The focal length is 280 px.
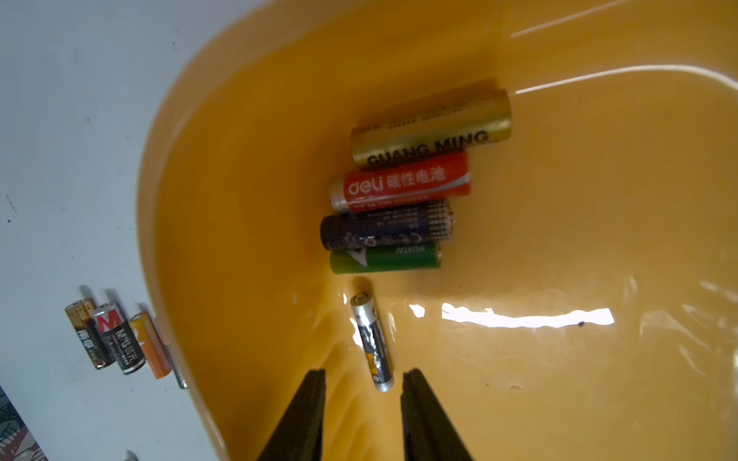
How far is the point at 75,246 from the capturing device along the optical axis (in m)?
0.188

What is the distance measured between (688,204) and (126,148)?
229mm

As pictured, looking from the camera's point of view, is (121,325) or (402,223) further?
(121,325)

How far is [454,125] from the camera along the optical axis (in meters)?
0.082

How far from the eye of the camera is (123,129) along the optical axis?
0.140m

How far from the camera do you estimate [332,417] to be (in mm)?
131

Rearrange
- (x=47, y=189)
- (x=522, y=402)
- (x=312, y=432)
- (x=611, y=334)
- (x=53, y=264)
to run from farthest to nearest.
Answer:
(x=53, y=264) → (x=47, y=189) → (x=522, y=402) → (x=611, y=334) → (x=312, y=432)

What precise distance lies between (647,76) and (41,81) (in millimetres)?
264

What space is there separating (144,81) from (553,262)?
7.32 inches

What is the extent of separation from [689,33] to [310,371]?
13.1 centimetres

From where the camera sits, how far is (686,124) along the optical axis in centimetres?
7.4

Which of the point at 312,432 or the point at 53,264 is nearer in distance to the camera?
the point at 312,432

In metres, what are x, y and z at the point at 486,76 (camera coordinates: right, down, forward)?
(0.036, -0.044, 0.085)

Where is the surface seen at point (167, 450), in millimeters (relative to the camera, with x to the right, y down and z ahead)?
(-175, 179, 246)

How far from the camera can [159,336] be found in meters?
0.191

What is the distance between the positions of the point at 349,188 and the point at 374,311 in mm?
54

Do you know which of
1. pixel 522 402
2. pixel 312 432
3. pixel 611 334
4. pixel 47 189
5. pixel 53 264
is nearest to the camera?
pixel 312 432

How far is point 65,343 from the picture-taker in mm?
242

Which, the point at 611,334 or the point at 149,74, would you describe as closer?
the point at 611,334

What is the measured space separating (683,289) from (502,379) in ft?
0.217

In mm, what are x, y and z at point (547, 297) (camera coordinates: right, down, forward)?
(64, 22, 102)

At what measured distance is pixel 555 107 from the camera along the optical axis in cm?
8.2

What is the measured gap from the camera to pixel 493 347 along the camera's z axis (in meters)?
0.115
